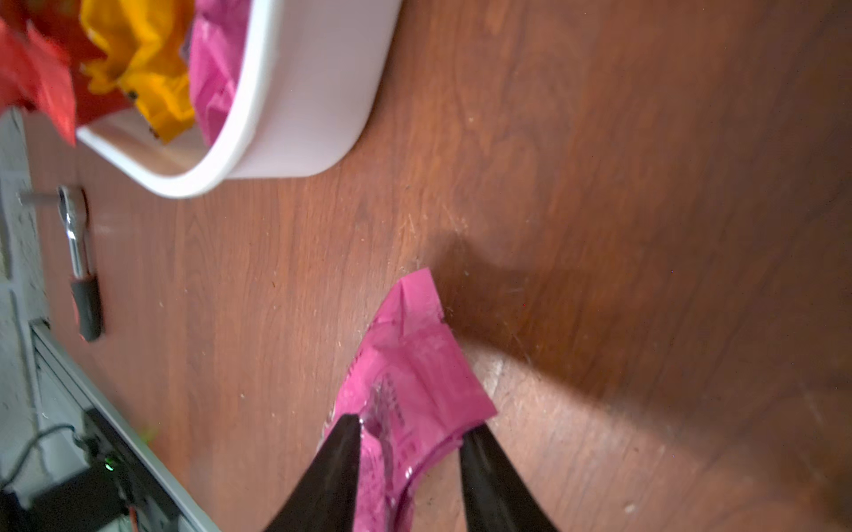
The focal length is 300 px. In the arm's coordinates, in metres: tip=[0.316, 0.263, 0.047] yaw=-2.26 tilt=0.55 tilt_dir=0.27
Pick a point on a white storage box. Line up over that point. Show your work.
White storage box: at (295, 105)
Where the gripper would land: (414, 432)
Offset right in the image ≈ -0.036 m
Offset up in the image ≈ 0.094 m
Image right, in the arm's axes = (cos(yaw), sin(yaw)) = (cos(-2.26), sin(-2.26)) = (-0.636, -0.772)
Image up, in the arm's axes = (-sin(yaw), cos(yaw)) = (0.772, -0.636)
Move = offset right × image right + offset up × image up = -0.036 × (-0.636, -0.772) + 0.094 × (0.772, -0.636) = (0.095, -0.032) m
Target = tip + move = (0.316, 0.263) + (0.095, -0.032) = (0.411, 0.231) m
Length of the move = √(0.095² + (-0.032)²) = 0.100 m
Lined up already (within 0.02 m)? 0.100 ≥ 0.02, so no
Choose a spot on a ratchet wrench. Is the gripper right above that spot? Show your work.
Ratchet wrench: at (76, 240)
Where the gripper would land: (414, 432)
Offset right in the image ≈ -0.387 m
Offset up in the image ≈ 0.037 m
Image right, in the arm's axes = (cos(yaw), sin(yaw)) = (cos(-2.26), sin(-2.26)) = (-0.636, -0.772)
Image up, in the arm's axes = (-sin(yaw), cos(yaw)) = (0.772, -0.636)
Move = offset right × image right + offset up × image up = -0.387 × (-0.636, -0.772) + 0.037 × (0.772, -0.636) = (0.275, 0.275) m
Target = tip + move = (0.316, 0.263) + (0.275, 0.275) = (0.591, 0.538) m
Length of the move = √(0.275² + 0.275²) = 0.389 m
Lined up (within 0.02 m)? 0.389 ≥ 0.02, so no
